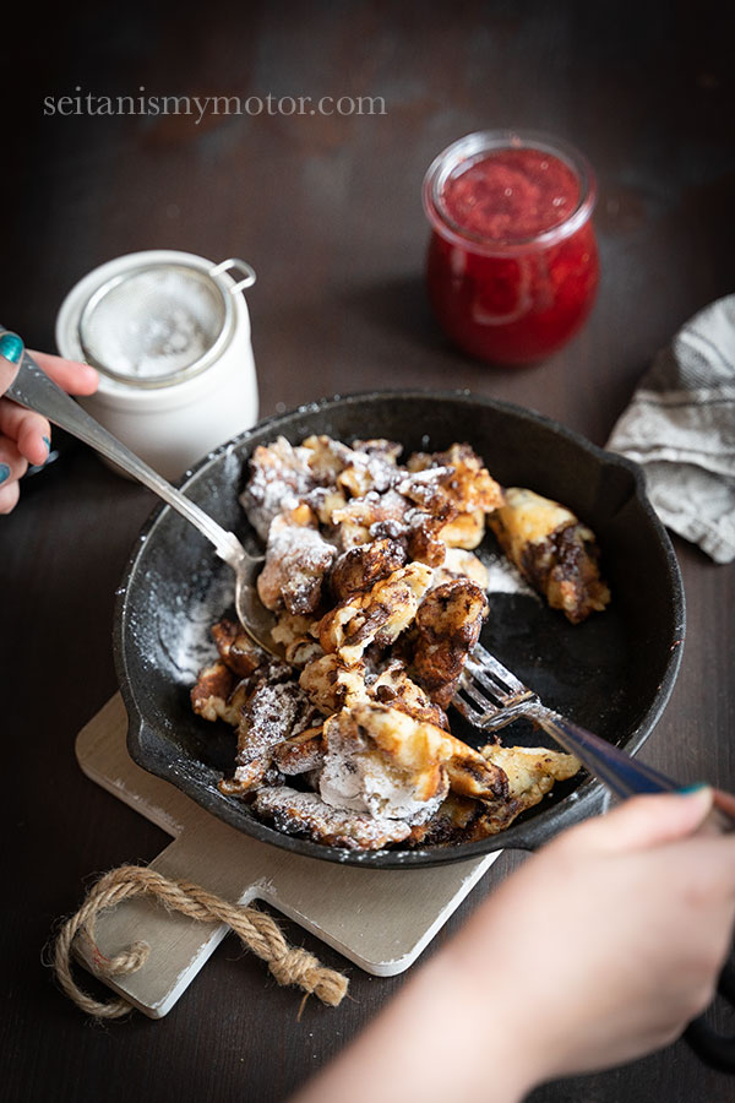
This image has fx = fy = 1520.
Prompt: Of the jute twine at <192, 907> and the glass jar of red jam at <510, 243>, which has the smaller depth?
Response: The jute twine, it seems.

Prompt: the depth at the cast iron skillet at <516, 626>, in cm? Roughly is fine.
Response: Depth: 69 centimeters.

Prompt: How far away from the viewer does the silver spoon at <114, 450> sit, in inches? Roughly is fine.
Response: About 27 inches from the camera.

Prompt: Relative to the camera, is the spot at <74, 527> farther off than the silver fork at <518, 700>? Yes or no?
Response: yes

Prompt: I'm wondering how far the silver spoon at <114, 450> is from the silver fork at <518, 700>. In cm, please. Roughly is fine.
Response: About 21 centimeters apart.

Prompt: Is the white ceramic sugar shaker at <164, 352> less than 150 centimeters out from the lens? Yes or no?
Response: yes

